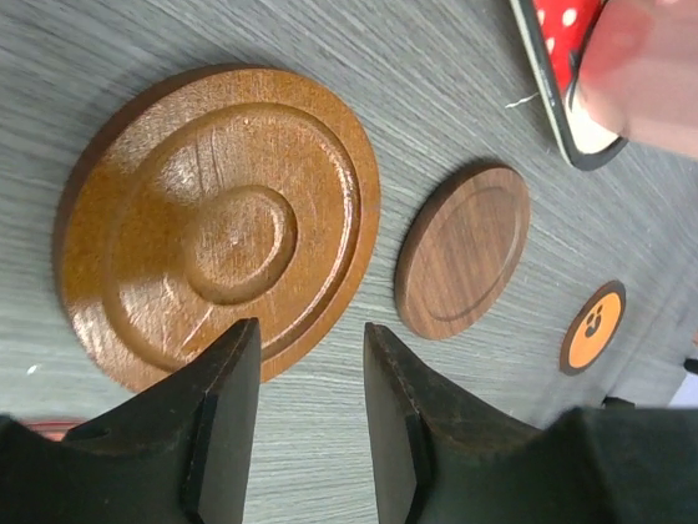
### From the camera's point of view, which is nearer: the spot at pixel (x=626, y=171) or the spot at pixel (x=151, y=225)?
spot at pixel (x=151, y=225)

### What's the z-distance of the spot at pixel (x=352, y=121) from the camera in cm? Leave out the unit.
17.5

### How far off is the spot at pixel (x=448, y=165) from whoever took this picture in cm? Leave out the unit.
23.0

### Work out how far the spot at pixel (x=54, y=247) is from the camera's viewpoint. Report lengths in cm. Leave out the unit.
13.5

### I'm wondering how far the spot at pixel (x=151, y=225) is from the spot at pixel (x=626, y=171). Report lengths in cm. Leave out the unit.
31.3

### In this picture, how far from the camera is the spot at pixel (x=575, y=141) in cm? Leave out the unit.
26.3

